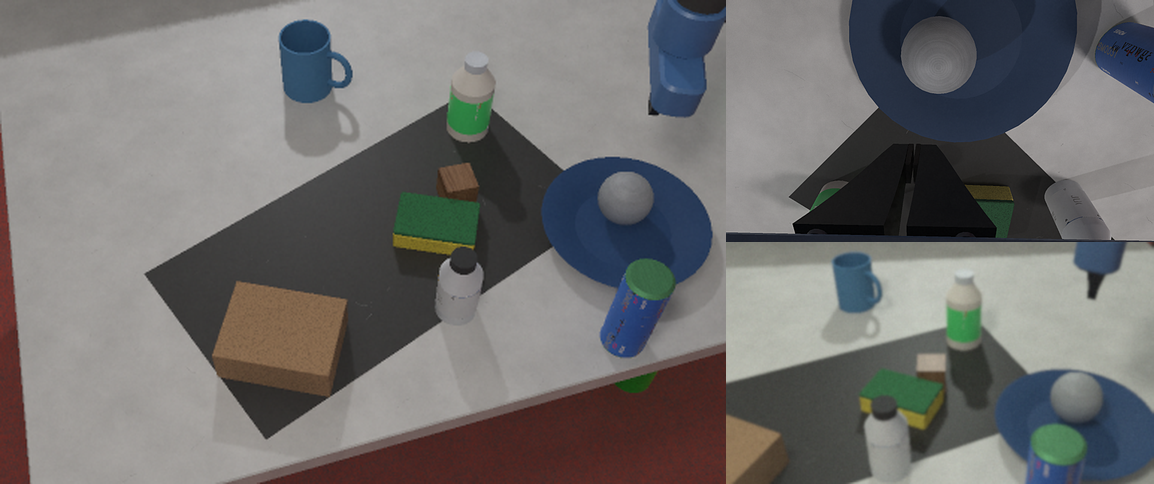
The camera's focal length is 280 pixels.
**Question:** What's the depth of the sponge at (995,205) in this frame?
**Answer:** 35.3 cm from the camera.

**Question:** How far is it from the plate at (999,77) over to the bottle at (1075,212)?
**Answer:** The distance is about 17.9 cm.

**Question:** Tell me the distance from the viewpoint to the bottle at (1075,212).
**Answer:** Looks like 32.8 cm.

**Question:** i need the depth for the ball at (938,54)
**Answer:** Its depth is about 22.5 cm.

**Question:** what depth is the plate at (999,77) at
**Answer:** Maybe 30.4 cm.

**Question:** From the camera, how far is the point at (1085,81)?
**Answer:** Estimated at 31.1 cm.

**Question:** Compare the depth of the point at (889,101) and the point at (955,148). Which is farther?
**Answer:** The point at (955,148), by depth.

